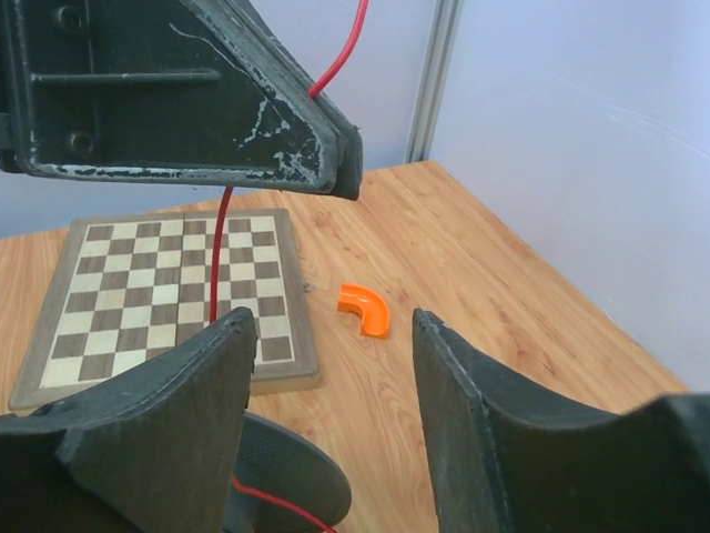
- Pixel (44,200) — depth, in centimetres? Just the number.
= 65.6
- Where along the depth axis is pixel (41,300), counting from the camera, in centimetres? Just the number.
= 54.9
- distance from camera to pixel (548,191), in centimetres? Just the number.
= 67.2
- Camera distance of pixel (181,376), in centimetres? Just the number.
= 9.2
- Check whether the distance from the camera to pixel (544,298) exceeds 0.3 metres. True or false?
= true
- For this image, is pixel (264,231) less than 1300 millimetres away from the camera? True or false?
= true
